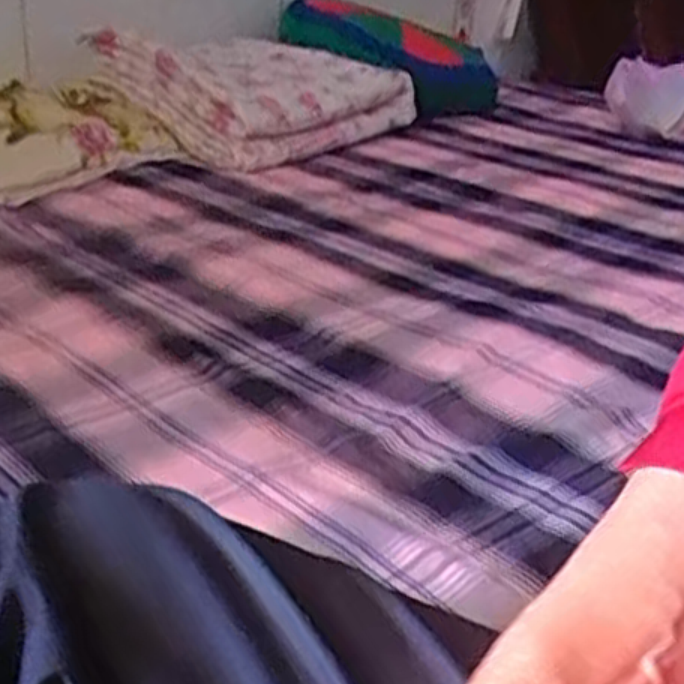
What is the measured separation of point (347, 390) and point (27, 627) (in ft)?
1.71

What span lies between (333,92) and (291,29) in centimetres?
30.8

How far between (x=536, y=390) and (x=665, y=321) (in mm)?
233

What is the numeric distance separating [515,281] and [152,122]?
2.334ft

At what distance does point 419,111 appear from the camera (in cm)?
169.1

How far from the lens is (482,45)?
7.391 ft

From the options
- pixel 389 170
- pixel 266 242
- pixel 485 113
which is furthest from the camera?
pixel 485 113

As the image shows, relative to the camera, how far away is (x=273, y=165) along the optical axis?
1497mm

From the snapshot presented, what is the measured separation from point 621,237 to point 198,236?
0.52 meters

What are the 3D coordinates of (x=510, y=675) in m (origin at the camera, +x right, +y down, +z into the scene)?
(0.050, 0.098, 0.284)

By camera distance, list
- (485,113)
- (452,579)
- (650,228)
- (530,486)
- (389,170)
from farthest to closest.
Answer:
(485,113) → (389,170) → (650,228) → (530,486) → (452,579)

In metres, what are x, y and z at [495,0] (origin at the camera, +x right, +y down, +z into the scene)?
(0.348, -0.771, 2.256)

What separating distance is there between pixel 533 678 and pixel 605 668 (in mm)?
25

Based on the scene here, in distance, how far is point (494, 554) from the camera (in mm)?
646

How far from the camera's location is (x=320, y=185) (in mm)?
1432

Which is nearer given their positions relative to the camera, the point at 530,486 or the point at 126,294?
the point at 530,486

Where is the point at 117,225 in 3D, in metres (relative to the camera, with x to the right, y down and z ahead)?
(-0.281, -0.145, 1.237)

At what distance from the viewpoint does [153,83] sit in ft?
5.21

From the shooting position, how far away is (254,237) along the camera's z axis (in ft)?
3.88

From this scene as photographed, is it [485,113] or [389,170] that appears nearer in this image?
[389,170]

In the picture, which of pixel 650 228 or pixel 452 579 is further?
pixel 650 228

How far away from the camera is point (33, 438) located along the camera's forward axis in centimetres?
75.9

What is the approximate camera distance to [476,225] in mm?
1282
